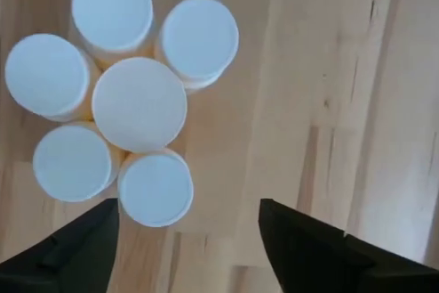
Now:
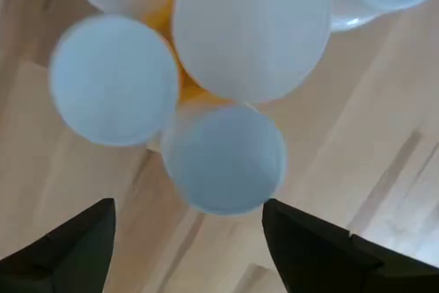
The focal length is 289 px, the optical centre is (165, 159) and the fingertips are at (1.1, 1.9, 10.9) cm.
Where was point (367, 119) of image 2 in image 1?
[273, 127]
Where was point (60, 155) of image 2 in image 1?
[56, 222]
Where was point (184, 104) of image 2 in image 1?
[123, 163]
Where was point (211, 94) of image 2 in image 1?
[134, 153]
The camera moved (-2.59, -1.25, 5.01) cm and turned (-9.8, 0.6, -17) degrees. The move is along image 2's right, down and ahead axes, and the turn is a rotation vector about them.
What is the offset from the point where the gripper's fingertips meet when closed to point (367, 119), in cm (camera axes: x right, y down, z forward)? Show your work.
In image 1: (273, 127)
Lens distortion: small
With the camera's turn undone = (273, 127) rotated by (9.8, -0.6, 17) degrees = (284, 110)
Shift in x = 284 − 367 = -83 px
Pixels from centre = 284 − 165 = 119 px
Depth = (focal length × move right − pixels from centre × move ahead) ÷ shift = (289 × (-2.59) − 119 × 5.01) ÷ (-83) = (-748.51 − 596.19) ÷ (-83) = -1344.7 ÷ (-83) = 16.2 cm
Right of the camera ≈ 11.5 cm
Down from the camera ≈ -2.2 cm
From the fingertips = (right, down, depth) − fingertips = (11.5, -2.2, 16.2) − (1.1, 1.9, 10.9) = (10.4, -4.1, 5.3) cm
Would closing now pinch that exact spot? no
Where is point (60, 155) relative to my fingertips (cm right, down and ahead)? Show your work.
In image 1: (56, 222)
Lens distortion: small
With the camera's turn undone = (56, 222) rotated by (9.8, -0.6, 17) degrees = (48, 138)
Shift in y = 138 − 155 = -17 px
Pixels from centre = 138 − 159 = -21 px
Depth = (focal length × move down − pixels from centre × move ahead) ÷ shift = (289 × (-1.25) − (-21) × 5.01) ÷ (-17) = (-361.25 − (-105.21)) ÷ (-17) = -256.04 ÷ (-17) = 15.1 cm
Right of the camera = (x − centre x) × depth ÷ focal length = (60 − 165) × 15.1 ÷ 289 = -5.5 cm
Down from the camera = (y − centre y) × depth ÷ focal length = (155 − 159) × 15.1 ÷ 289 = -0.2 cm
From the fingertips = (right, down, depth) − fingertips = (-5.5, -0.2, 15.1) − (1.1, 1.9, 10.9) = (-6.6, -2.1, 4.2) cm
Would closing now pinch that exact spot? no
